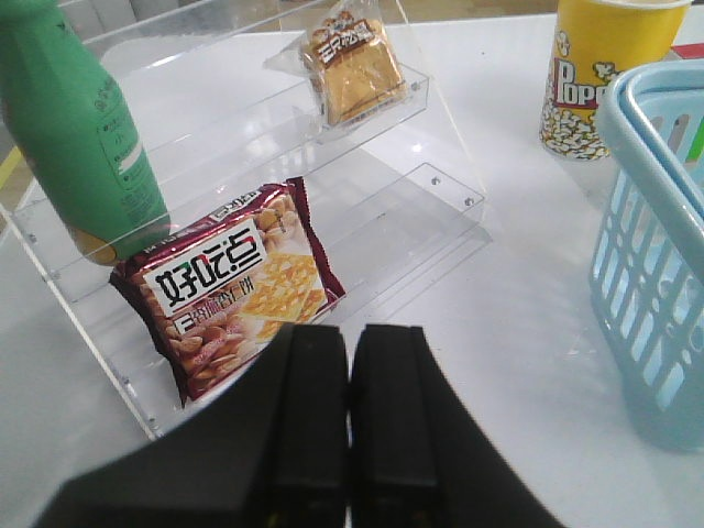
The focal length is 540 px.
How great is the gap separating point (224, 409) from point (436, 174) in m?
0.53

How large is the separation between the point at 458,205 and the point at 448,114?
163 millimetres

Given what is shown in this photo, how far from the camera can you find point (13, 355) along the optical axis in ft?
1.49

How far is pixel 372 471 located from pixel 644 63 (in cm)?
54.0

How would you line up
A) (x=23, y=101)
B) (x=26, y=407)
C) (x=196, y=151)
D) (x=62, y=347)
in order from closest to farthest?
(x=23, y=101) < (x=26, y=407) < (x=62, y=347) < (x=196, y=151)

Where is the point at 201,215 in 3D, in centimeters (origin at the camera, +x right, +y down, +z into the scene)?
(-10.7, -1.7, 38.2)

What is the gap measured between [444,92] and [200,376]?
0.49 meters

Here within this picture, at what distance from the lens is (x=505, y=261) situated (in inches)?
19.68

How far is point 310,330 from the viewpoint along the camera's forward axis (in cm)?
11.1

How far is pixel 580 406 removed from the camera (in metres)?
0.40

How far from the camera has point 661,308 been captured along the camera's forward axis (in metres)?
0.34

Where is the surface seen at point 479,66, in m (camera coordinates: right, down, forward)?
(0.175, -0.239, 0.750)

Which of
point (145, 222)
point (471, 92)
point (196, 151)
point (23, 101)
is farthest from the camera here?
point (471, 92)

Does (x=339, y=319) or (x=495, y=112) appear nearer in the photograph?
(x=339, y=319)

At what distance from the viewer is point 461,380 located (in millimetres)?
417

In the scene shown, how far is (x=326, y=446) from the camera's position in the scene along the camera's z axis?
7.7 cm

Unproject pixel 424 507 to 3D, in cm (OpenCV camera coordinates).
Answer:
(0.9, 3.5, 7.0)

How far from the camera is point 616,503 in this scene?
1.153 ft

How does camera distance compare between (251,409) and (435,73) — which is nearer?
(251,409)

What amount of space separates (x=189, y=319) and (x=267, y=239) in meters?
0.08

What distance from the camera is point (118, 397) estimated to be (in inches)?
16.63

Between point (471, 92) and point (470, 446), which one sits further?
point (471, 92)

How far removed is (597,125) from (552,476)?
9.21 inches
